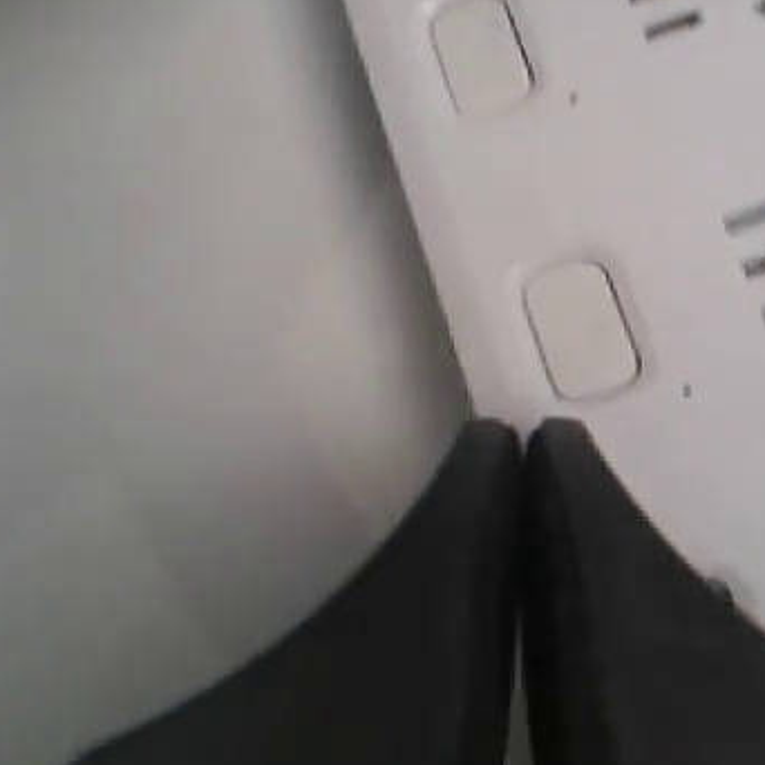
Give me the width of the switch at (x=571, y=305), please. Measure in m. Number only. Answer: 0.011
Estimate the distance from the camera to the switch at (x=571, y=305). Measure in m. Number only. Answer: 0.139
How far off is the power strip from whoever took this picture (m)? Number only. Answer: 0.139
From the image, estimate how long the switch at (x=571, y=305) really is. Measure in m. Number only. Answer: 0.017
